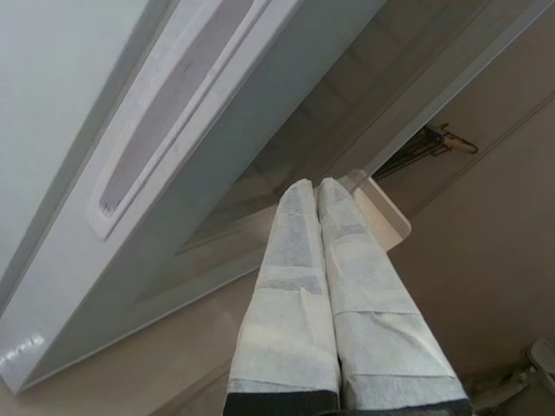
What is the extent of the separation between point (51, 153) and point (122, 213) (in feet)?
0.169

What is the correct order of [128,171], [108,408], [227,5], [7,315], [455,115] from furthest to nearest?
1. [455,115]
2. [108,408]
3. [7,315]
4. [128,171]
5. [227,5]

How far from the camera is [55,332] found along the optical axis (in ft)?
0.821

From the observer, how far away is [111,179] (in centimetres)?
19.9

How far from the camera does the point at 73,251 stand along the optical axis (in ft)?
0.738

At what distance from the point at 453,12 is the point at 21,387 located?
1.456 ft

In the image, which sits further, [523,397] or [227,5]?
[523,397]

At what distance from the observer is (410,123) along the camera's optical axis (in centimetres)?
44.0

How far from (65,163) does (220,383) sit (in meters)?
0.291

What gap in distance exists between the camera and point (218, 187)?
0.765ft

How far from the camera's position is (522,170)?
1.833 meters

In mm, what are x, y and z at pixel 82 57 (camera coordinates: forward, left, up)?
(194, 83, 64)

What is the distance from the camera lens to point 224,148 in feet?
0.648

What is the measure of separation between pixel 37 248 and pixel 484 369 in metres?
2.295

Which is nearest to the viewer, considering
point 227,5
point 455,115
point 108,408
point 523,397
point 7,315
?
point 227,5

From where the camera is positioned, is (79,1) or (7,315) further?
(7,315)

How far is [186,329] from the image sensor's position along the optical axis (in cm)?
43.6

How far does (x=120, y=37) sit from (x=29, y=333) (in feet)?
0.609

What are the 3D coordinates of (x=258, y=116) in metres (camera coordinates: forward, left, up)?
(0.195, 0.008, 0.039)

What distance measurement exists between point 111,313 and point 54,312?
47 mm

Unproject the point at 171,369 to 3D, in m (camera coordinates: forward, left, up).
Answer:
(0.397, 0.094, -0.144)

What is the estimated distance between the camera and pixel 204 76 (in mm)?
166

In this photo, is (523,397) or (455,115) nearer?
(523,397)
